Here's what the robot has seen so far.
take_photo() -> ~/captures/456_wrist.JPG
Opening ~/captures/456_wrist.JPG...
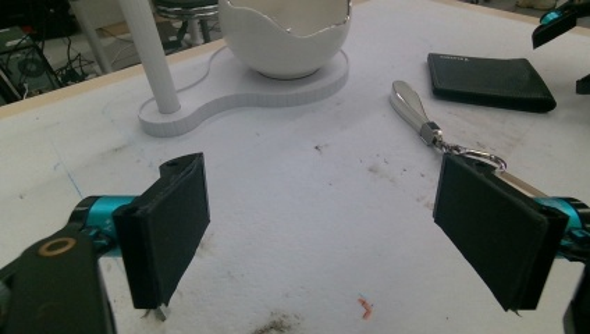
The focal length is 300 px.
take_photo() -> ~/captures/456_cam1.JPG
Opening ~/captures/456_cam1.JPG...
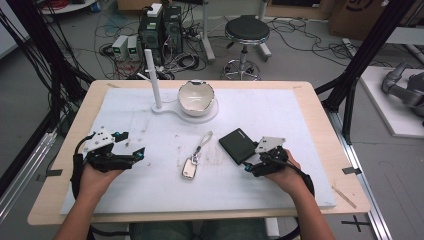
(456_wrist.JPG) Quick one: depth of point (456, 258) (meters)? approximately 0.187 m
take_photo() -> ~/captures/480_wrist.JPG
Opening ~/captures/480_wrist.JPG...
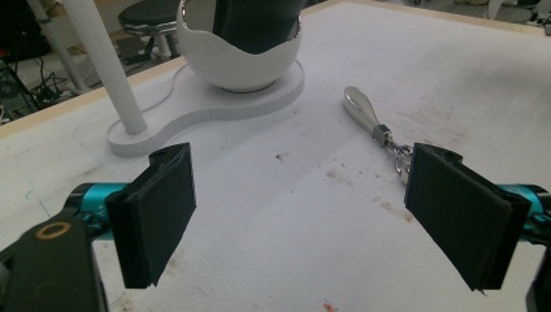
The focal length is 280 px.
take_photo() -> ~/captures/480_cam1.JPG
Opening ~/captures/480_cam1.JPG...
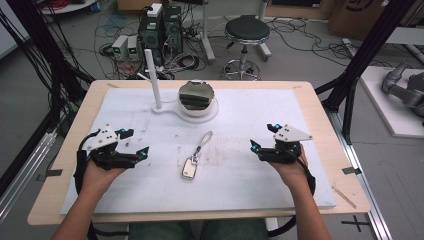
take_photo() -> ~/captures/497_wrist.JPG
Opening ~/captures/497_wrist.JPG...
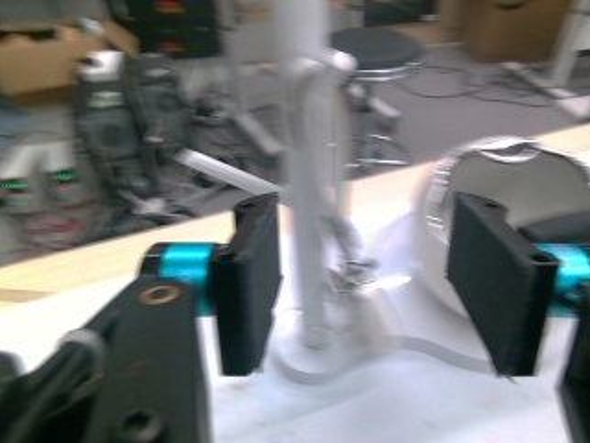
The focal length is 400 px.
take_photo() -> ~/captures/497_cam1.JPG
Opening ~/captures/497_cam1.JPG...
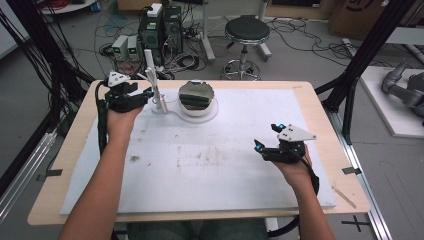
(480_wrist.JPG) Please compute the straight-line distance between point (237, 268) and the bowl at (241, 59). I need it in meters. approximately 0.188 m
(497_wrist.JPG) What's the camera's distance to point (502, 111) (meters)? approximately 1.919 m
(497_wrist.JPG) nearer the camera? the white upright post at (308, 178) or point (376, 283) the white upright post at (308, 178)
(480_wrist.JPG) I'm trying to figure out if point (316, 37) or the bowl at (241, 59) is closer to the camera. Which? the bowl at (241, 59)
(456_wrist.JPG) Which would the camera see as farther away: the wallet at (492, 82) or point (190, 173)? the wallet at (492, 82)
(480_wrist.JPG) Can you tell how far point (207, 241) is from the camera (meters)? approximately 0.200 m
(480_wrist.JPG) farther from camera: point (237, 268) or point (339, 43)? point (339, 43)
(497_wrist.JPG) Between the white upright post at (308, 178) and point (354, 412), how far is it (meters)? approximately 0.158 m
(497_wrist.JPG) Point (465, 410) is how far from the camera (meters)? approximately 0.242 m
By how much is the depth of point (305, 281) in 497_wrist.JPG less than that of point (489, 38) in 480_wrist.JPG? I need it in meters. 0.219 m
